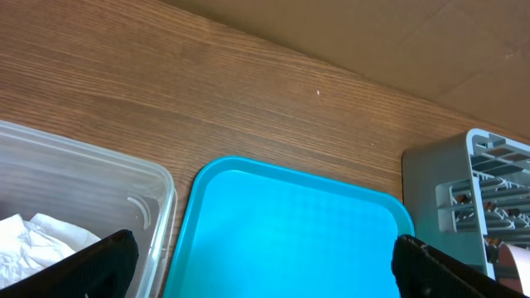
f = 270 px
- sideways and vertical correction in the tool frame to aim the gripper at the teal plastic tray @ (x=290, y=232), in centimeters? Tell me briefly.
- It's 3.1 cm to the right and 16.5 cm down.
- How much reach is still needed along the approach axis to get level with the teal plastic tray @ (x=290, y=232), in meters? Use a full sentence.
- Moving straight along its axis, the tool tip reaches the level of the teal plastic tray @ (x=290, y=232) after 0.183 m.
